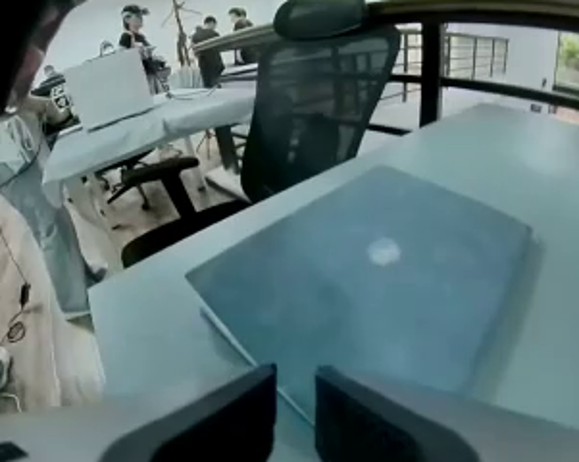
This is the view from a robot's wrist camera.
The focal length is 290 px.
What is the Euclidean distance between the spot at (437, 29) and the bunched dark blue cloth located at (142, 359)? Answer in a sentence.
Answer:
I don't see the bunched dark blue cloth anywhere in the frame.
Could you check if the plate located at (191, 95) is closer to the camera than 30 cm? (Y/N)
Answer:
The camera can't see the plate from here.
Which is nearer to us in this shot, the spot at (295, 183) or the notebook located at (379, 268)? Answer in a sentence.
Answer:
Comparing how far the spot at (295, 183) and the notebook located at (379, 268) are from the camera, the nearer is the notebook located at (379, 268).
